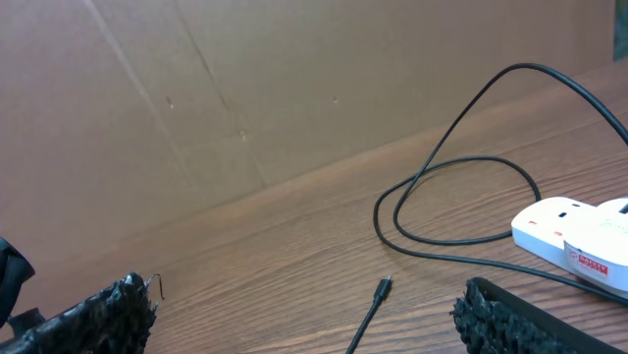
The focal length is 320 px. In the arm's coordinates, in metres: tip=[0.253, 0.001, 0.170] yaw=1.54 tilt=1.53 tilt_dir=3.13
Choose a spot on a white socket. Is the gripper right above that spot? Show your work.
White socket: pixel (579, 236)
Going straight down, the gripper lands: below the picture
Offset right in the picture ≈ 0.159 m
Offset up in the picture ≈ 0.124 m
Picture right, in the arm's axes = (cos(yaw), sin(yaw)) = (cos(1.54), sin(1.54)) = (0.031, 1.000)
Picture up, in the arm's axes = (-sin(yaw), cos(yaw)) = (-1.000, 0.031)
Move = offset right · picture right + offset up · picture up = 0.159 · (0.031, 1.000) + 0.124 · (-1.000, 0.031) = (-0.119, 0.163) m
New position = tip + move = (0.253, 0.001) + (-0.119, 0.163) = (0.134, 0.164) m
Length of the move = √((-0.119)² + 0.163²) = 0.202 m
Lined up (within 0.02 m)? 0.202 ≥ 0.02, so no
